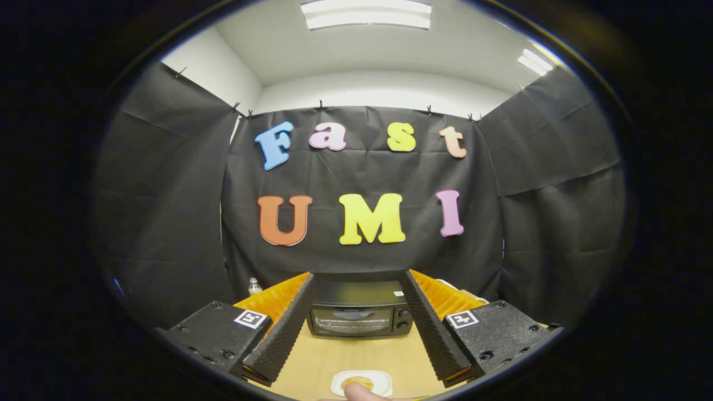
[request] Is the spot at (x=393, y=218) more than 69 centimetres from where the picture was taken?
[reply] yes
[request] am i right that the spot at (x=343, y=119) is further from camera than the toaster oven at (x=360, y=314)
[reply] yes
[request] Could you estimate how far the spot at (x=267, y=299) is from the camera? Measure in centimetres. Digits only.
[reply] 8.8
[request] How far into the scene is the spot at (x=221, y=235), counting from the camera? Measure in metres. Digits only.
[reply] 0.767
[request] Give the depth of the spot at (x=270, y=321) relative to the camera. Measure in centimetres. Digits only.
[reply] 6.3
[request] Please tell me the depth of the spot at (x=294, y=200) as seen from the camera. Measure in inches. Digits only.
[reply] 36.2
